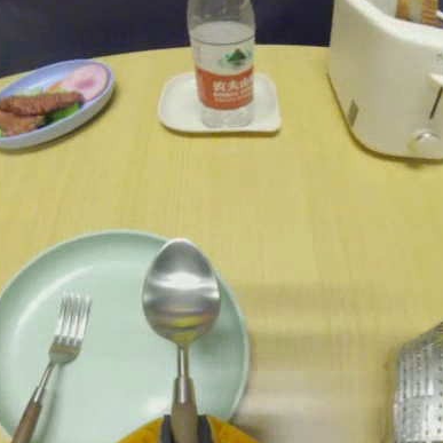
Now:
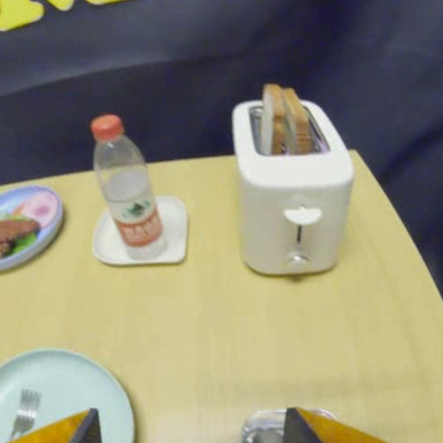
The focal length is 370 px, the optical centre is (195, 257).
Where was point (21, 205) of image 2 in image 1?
[59, 80]
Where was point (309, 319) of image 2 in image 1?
[434, 212]
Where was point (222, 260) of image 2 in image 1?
[325, 137]
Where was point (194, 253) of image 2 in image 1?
[289, 126]
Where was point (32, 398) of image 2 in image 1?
[78, 308]
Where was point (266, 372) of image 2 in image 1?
[397, 270]
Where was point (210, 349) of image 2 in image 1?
[328, 236]
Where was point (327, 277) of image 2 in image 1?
out of view
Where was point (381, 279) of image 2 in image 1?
out of view
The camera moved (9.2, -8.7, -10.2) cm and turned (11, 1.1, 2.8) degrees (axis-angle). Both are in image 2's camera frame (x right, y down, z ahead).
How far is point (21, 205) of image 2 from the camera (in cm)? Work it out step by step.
In image 1: (59, 80)
Lens distortion: too large to triangulate
Estimated depth ≈ 62.8 cm
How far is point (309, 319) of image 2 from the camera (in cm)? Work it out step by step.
In image 1: (434, 212)
Lens distortion: too large to triangulate
Estimated depth ≈ 41.8 cm
